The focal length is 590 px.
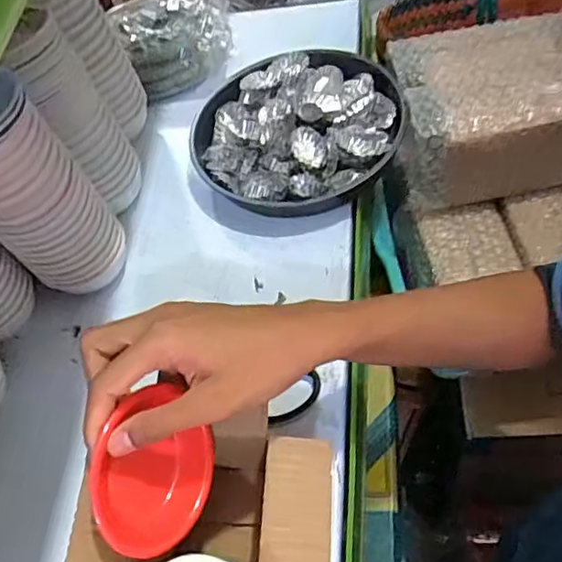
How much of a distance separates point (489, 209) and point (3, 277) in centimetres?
45.2

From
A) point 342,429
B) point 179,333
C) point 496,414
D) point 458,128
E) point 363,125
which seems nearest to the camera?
point 179,333

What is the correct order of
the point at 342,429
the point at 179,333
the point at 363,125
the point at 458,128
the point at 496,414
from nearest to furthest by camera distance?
the point at 179,333
the point at 342,429
the point at 458,128
the point at 363,125
the point at 496,414

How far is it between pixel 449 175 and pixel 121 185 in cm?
31.4

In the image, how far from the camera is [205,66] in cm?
71.1

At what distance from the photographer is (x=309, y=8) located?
0.767 meters

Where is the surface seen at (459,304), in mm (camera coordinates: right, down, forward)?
(123, 16, 400)

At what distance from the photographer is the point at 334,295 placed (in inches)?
20.99

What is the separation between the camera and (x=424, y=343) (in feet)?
1.241

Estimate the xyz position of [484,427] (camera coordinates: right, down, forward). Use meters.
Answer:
(0.230, 0.165, 0.642)

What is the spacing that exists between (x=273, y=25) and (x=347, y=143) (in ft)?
0.902

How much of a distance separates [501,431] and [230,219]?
0.377 m

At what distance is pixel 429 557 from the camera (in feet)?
2.530

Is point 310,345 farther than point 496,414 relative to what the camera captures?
No

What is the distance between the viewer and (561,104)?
20.43 inches

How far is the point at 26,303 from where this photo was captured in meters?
0.552

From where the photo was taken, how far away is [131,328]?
1.125 feet

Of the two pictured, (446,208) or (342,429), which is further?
(446,208)

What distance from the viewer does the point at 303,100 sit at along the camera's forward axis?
0.604m

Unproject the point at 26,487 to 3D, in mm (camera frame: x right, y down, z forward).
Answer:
(-225, 183, 520)

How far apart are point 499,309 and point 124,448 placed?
268 mm

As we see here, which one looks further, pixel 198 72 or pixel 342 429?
pixel 198 72

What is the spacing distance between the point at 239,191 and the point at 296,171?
0.199ft
